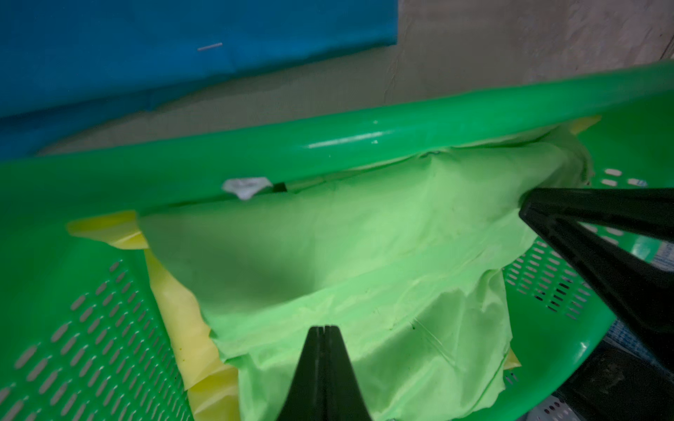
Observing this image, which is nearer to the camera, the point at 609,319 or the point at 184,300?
the point at 184,300

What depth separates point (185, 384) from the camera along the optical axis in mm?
164

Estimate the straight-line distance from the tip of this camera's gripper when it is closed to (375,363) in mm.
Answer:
100

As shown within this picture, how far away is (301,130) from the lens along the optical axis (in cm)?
6.6

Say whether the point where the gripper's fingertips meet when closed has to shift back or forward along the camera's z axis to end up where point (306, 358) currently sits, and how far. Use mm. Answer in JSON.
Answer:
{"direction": "back", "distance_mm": 20}

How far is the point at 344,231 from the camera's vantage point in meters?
0.09

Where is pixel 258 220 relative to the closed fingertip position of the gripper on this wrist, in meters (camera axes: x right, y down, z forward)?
(-0.025, -0.046, -0.013)

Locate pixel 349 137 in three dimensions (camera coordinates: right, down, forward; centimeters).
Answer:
(0.6, -1.9, 6.9)

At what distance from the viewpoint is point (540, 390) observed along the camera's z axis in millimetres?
212

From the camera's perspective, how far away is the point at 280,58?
120 mm

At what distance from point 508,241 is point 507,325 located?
0.09 m

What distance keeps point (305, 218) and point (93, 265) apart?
0.365 feet

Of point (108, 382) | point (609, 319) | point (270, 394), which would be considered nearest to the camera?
point (108, 382)

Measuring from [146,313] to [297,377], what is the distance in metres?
0.13

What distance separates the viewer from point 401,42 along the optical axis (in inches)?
5.88

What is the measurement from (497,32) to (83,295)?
28.9 cm

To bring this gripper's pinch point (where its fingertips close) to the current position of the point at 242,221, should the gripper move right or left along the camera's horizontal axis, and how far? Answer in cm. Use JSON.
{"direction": "left", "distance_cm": 3.1}

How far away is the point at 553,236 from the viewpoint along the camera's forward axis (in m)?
0.13

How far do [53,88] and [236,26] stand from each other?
0.245 ft

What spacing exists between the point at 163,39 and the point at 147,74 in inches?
0.62

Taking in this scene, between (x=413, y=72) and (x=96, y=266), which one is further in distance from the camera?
(x=413, y=72)

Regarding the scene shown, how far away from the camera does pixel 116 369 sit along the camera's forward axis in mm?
119

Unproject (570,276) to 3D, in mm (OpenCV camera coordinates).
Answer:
(211, 58, 207)

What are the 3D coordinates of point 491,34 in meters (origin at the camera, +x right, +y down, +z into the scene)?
(0.115, -0.115, 0.169)

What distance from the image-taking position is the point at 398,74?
156 millimetres

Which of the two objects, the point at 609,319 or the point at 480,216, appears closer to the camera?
the point at 480,216

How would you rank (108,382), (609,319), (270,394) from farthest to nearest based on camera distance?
(609,319), (270,394), (108,382)
